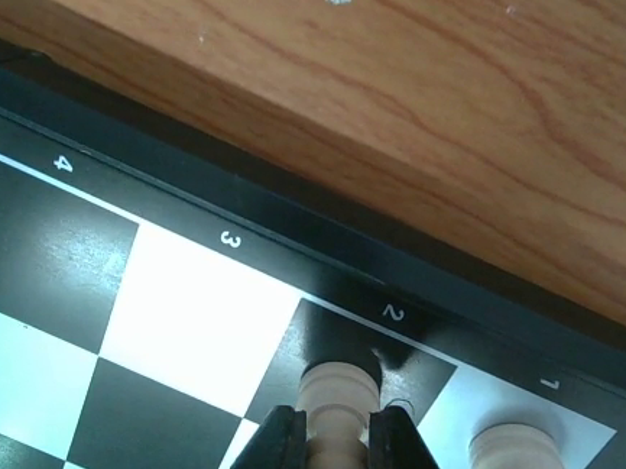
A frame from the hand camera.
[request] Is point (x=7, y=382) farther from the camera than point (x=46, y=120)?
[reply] yes
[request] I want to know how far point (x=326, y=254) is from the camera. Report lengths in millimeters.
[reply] 99 millimetres
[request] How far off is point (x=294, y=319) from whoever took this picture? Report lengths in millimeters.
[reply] 105 millimetres
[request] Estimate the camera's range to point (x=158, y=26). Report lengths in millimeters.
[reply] 104 millimetres
